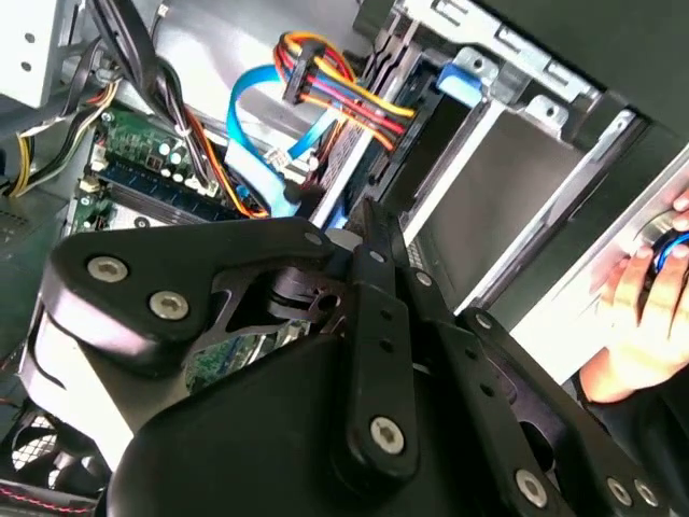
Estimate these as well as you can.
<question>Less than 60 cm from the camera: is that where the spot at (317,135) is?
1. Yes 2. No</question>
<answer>1</answer>
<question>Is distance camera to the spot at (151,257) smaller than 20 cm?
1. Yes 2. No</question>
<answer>1</answer>
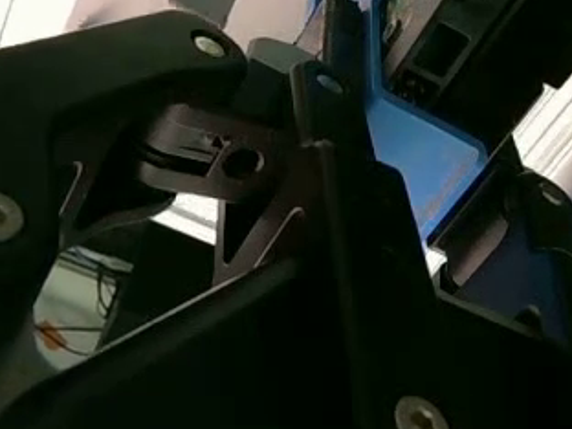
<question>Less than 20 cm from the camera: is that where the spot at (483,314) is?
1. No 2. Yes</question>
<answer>2</answer>
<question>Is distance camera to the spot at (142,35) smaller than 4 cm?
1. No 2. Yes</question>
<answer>1</answer>
